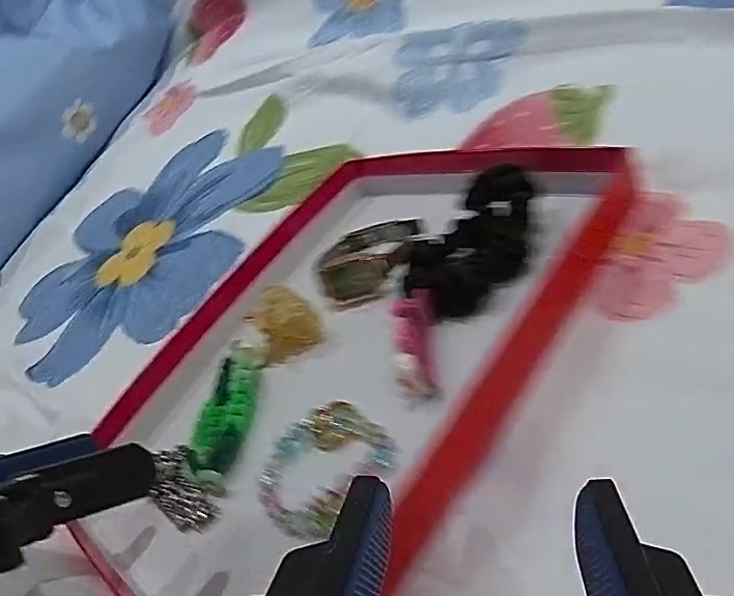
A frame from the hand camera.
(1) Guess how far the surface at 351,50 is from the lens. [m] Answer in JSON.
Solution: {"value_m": 0.533}
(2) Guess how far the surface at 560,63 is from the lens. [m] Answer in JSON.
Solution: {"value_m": 0.403}
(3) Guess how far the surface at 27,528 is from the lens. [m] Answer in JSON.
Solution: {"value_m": 0.156}
